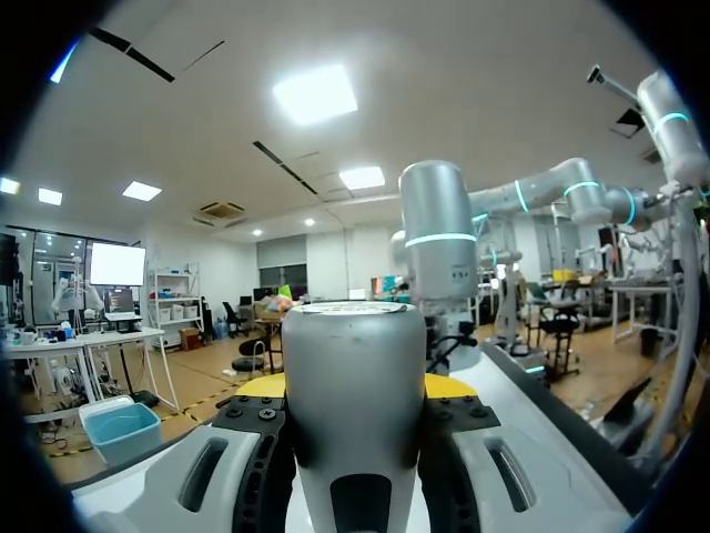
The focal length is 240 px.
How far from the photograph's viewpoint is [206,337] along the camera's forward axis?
3.987 meters

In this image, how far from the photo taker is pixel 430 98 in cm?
163.5

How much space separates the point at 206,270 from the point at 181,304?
1037 millimetres

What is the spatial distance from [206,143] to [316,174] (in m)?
1.617

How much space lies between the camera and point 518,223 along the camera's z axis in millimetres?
4262

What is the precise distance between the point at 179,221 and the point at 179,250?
1.960 feet

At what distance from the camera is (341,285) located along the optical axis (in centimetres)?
521.9

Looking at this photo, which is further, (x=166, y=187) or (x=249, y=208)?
(x=249, y=208)

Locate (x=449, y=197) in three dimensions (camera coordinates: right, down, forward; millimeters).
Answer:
(112, -97, 268)

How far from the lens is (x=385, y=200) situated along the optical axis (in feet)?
13.177

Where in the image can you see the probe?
[356,400]

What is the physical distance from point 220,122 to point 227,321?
4432mm

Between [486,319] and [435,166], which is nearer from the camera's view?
[435,166]

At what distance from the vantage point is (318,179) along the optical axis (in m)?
3.202

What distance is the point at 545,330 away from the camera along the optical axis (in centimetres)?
192.6

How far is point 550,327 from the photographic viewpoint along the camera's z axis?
1840 mm

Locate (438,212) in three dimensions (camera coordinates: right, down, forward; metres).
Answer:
(0.095, -0.076, 0.269)

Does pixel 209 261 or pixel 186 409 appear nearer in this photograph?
pixel 186 409
